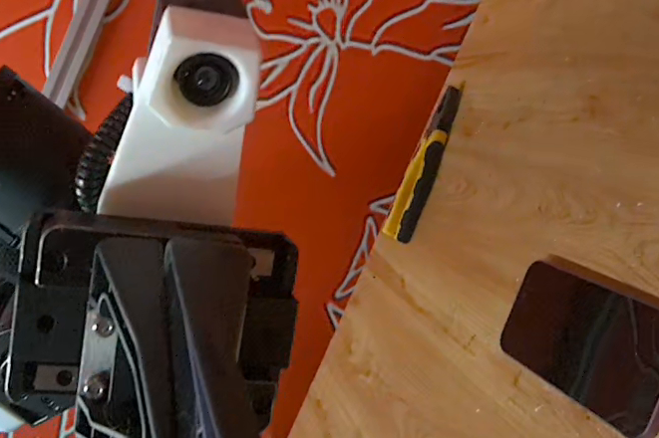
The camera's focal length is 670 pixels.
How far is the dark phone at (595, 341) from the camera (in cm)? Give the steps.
Real size ≈ 7.1 cm
Edge pixels: (574, 398), (616, 289)
Size in the image = sqrt((616 - 574)^2 + (398 - 289)^2) = 117 px
Depth = focal length * real size / size in the image = 670 * 7.1 / 117 = 40.7 cm
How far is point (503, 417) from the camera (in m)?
0.489
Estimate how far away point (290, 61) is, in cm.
84.2
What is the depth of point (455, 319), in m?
0.595
